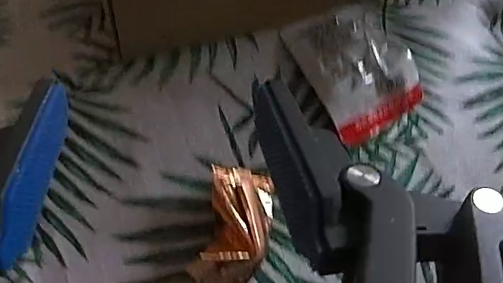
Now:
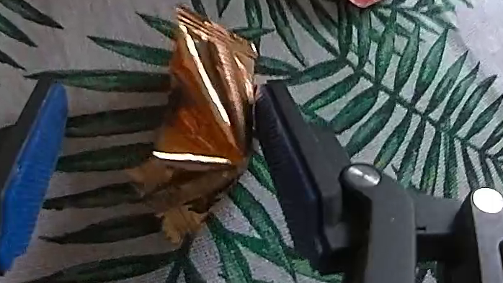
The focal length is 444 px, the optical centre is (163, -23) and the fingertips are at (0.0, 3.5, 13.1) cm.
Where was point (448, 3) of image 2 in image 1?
[422, 132]
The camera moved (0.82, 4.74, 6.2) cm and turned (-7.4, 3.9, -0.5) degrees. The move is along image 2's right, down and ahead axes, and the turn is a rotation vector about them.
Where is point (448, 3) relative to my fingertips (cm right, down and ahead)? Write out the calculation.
Same point in image 1: (422, 132)
Lens distortion: too large to triangulate
Depth by eye ≈ 15.4 cm
Right of the camera ≈ 11.7 cm
Down from the camera ≈ 1.1 cm
Offset = (right, down, depth) − fingertips = (11.7, 1.1, 15.4) − (0.0, 3.5, 13.1) = (11.7, -2.4, 2.3) cm
Between the fingers? no
